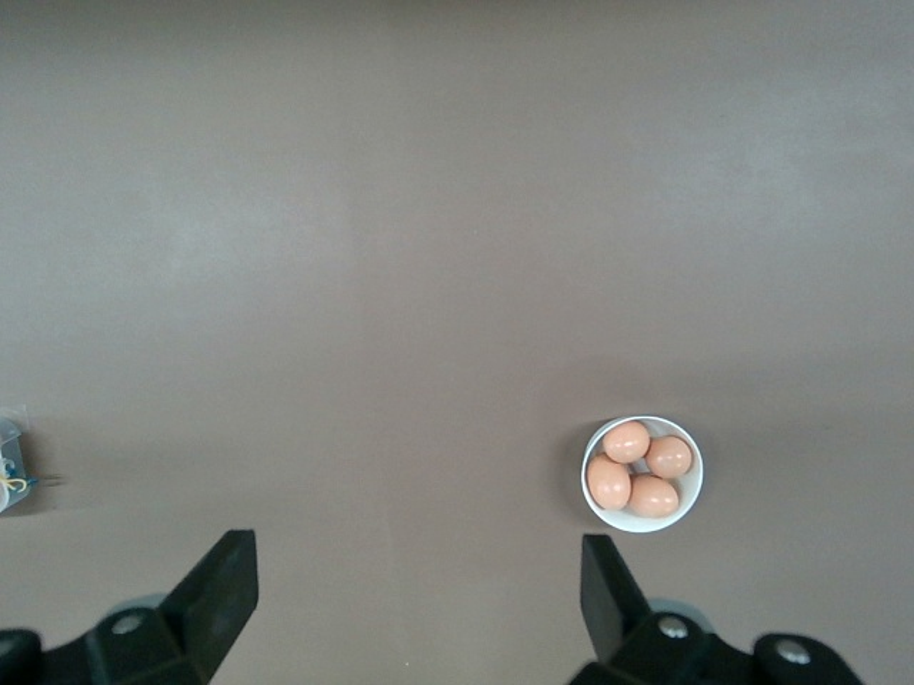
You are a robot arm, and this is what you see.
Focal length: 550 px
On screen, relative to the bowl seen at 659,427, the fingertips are lower.
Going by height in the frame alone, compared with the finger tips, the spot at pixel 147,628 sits lower.
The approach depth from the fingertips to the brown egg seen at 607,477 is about 36.3 cm.
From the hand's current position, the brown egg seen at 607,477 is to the right.
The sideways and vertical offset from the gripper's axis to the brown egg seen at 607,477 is 15.8 cm to the right and 11.3 cm down.
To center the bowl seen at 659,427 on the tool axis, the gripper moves 21.3 cm to the right and 6.8 cm down.
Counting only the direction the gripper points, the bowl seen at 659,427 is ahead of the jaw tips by 38.1 cm.
